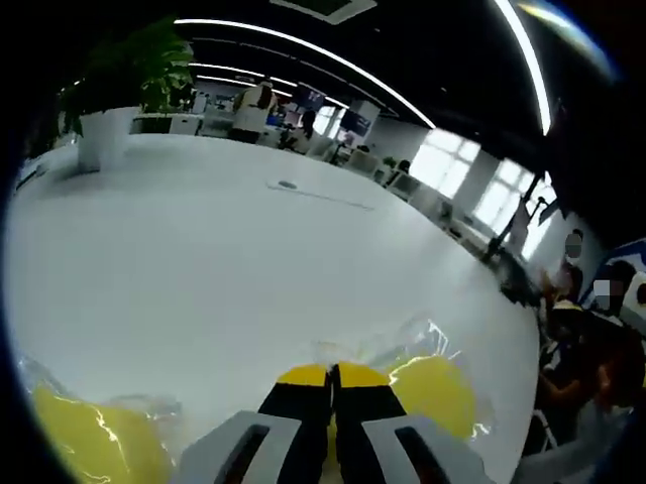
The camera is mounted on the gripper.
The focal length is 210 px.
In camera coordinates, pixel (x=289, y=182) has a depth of 46.5 centimetres.
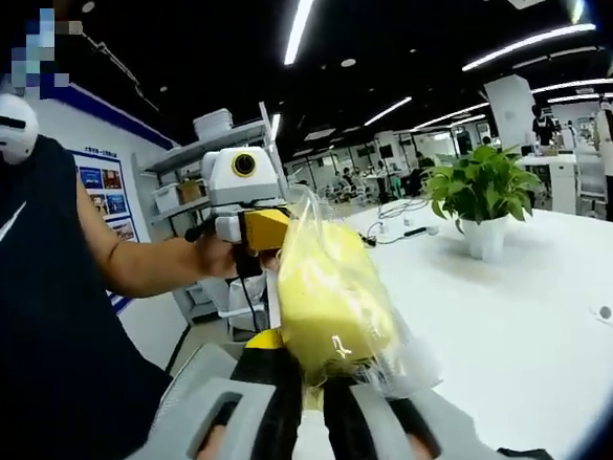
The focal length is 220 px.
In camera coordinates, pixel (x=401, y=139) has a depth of 502.4 centimetres.
